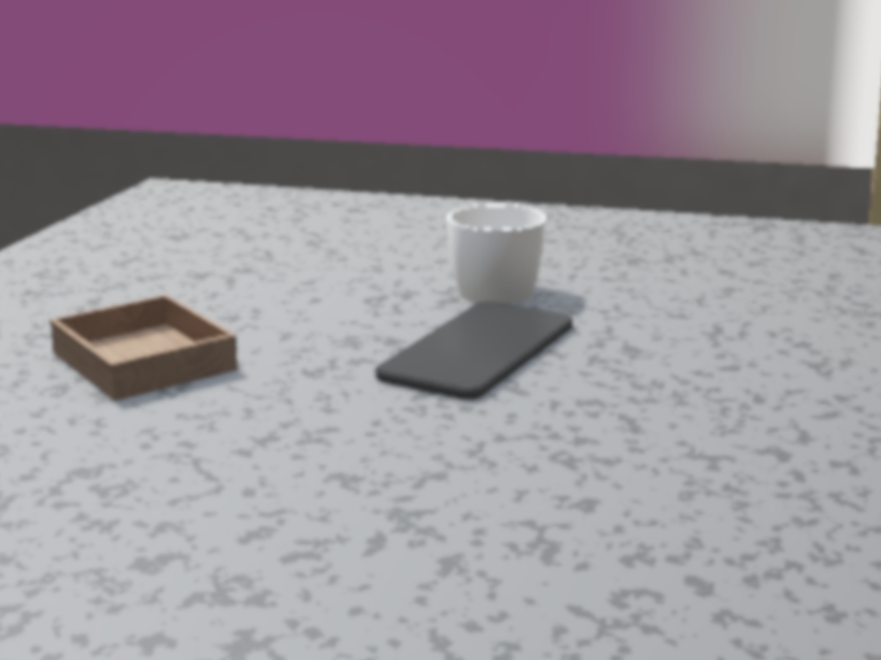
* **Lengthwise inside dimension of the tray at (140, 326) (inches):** 3.8 inches
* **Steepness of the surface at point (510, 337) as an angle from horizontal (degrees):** 0°
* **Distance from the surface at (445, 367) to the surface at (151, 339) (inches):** 8.3 inches
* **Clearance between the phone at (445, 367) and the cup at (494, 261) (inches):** 0.5 inches
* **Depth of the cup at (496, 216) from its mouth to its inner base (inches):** 2.1 inches
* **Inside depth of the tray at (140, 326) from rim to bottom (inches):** 0.9 inches
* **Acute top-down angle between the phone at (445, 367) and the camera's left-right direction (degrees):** 62°
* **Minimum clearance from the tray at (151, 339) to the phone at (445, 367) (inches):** 3.5 inches
